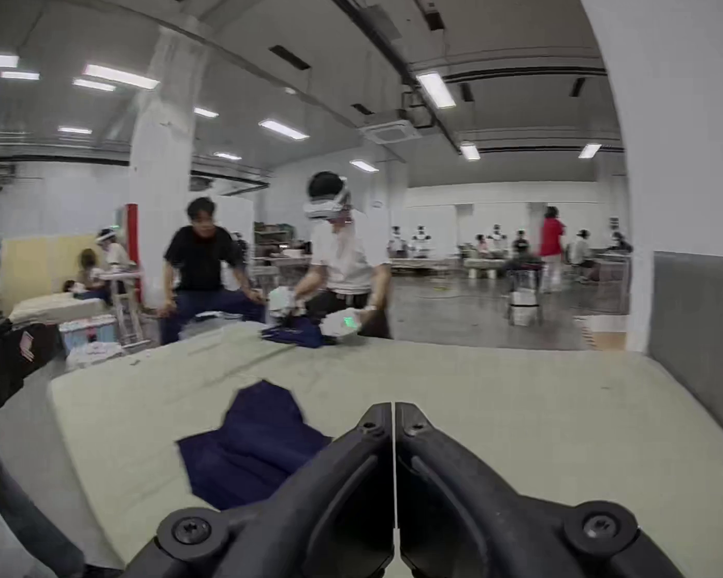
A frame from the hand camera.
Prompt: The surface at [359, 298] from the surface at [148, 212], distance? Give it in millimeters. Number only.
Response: 4131

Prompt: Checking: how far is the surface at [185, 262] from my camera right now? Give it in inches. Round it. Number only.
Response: 74

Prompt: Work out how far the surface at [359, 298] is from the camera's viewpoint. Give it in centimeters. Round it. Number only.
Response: 160

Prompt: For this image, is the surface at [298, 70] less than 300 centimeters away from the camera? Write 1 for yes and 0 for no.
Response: 0

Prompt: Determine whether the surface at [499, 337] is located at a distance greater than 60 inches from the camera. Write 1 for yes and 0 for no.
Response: 1

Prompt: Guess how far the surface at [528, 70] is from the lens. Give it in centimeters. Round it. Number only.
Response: 324

